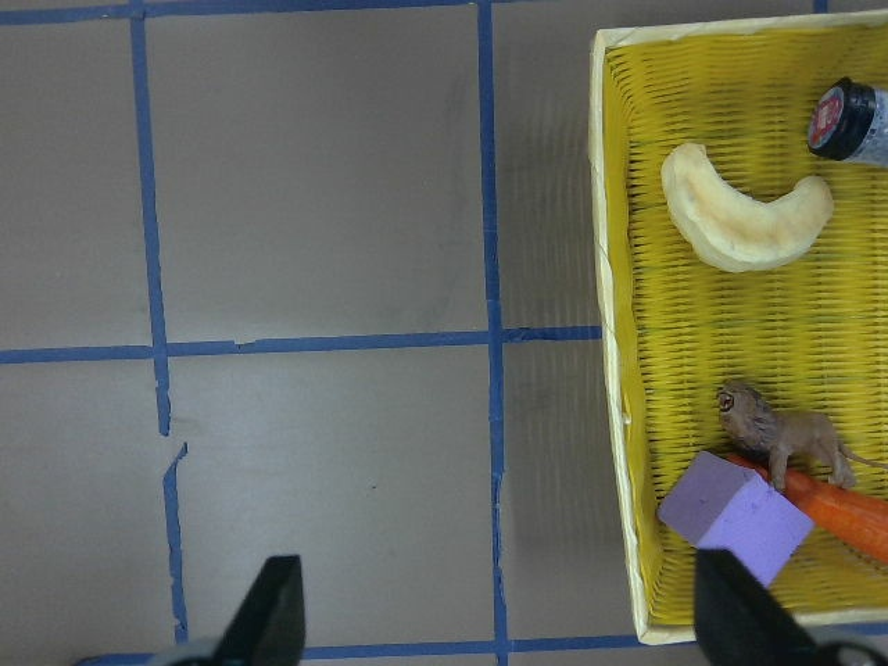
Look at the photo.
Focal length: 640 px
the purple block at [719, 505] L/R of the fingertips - right
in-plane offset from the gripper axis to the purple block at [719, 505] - right by 15.8 cm / down by 7.6 cm
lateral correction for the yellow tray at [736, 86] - right
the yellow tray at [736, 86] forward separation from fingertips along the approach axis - 29.9 cm
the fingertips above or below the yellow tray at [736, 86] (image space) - below
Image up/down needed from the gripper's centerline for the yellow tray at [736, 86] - up
